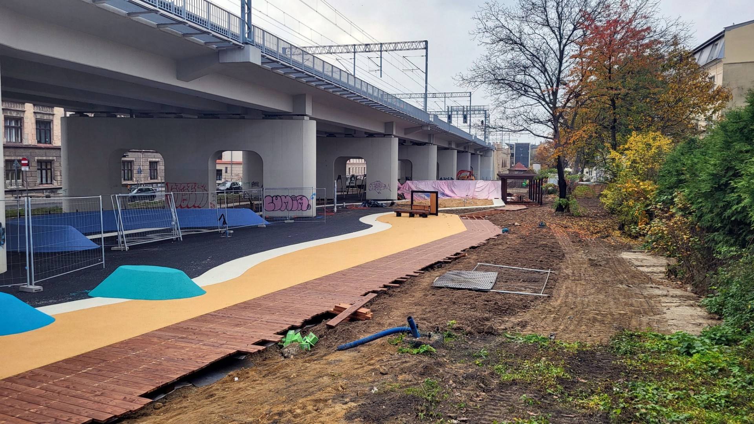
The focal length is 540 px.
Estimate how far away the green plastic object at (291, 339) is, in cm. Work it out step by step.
Opposite edges: (278, 343), (302, 337)
Real size: about 36.9 cm
Apparent size = sqrt((302 - 278)^2 + (343 - 337)^2) = 25 px
Distance = focal length * real size / apparent size = 540 * 36.9 / 25 = 797.0 cm
